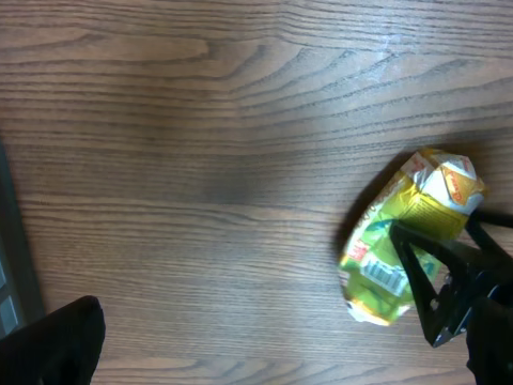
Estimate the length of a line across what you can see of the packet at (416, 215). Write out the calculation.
True span ≈ 14.2 cm
Endpoints: (351, 313), (457, 155)
Span in the image = sqrt((457 - 351)^2 + (313 - 155)^2) = 190 px
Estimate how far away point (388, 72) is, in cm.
25.2
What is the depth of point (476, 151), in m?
0.271
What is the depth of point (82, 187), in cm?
28.1
